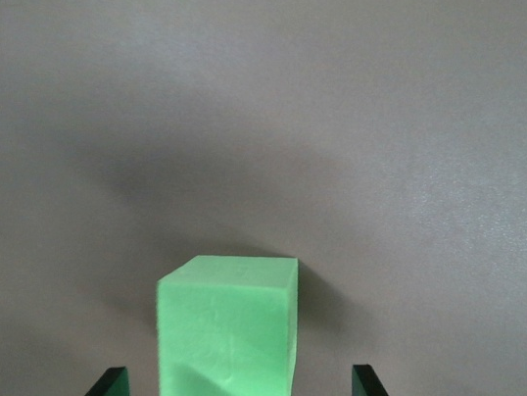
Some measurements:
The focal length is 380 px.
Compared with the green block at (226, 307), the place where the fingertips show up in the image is lower.
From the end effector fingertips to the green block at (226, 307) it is 3.0 centimeters.
